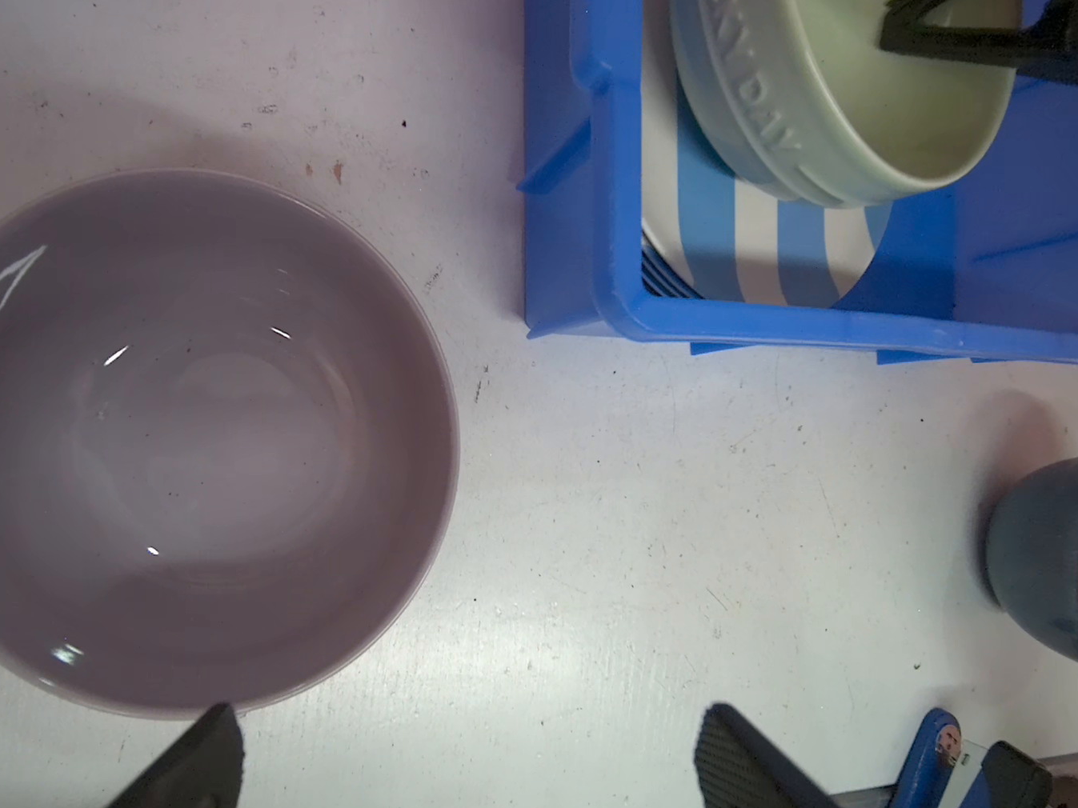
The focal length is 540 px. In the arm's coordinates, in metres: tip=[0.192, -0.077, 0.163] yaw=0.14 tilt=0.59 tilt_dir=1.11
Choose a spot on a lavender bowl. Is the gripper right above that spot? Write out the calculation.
Lavender bowl: pixel (170, 423)
Where the gripper would land: (357, 580)
Error right in the image: about -0.067 m
Error up in the image: about 0.055 m
Image right, in the arm's axes = (cos(yaw), sin(yaw)) = (cos(0.14), sin(0.14)) = (0.990, 0.140)
Image up, in the arm's axes = (-sin(yaw), cos(yaw)) = (-0.140, 0.990)
Move = error right * image right + error up * image up = -0.067 * (0.990, 0.140) + 0.055 * (-0.140, 0.990) = (-0.074, 0.045) m
Goal = tip + move = (0.192, -0.077) + (-0.074, 0.045) = (0.118, -0.032) m
Length of the move = sqrt((-0.074)^2 + 0.045^2) = 0.087 m
Lined up (within 0.02 m)? 0.087 >= 0.02, so no
